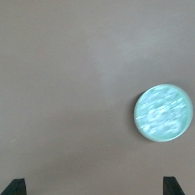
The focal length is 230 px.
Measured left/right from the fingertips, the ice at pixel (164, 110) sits 145 millimetres right.
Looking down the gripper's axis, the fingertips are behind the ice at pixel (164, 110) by 402 millimetres.
